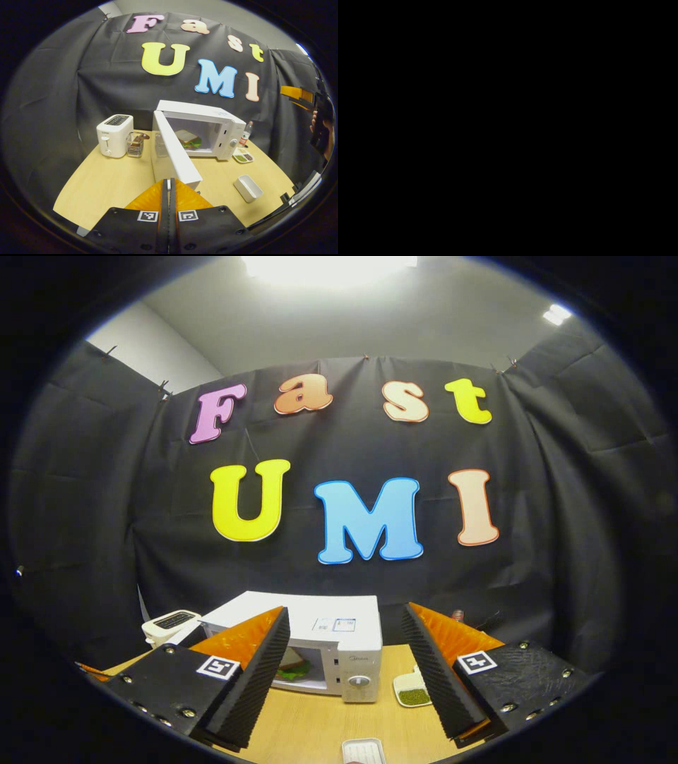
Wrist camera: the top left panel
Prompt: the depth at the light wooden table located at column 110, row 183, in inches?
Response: 13.3 in

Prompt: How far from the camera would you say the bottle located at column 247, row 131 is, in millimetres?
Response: 685 mm

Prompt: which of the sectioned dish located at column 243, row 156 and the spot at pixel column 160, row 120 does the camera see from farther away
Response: The sectioned dish located at column 243, row 156

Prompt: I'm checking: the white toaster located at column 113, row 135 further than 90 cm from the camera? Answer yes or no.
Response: No

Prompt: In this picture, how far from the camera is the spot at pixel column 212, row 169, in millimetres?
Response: 501 mm

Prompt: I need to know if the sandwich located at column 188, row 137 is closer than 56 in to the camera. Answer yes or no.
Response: Yes

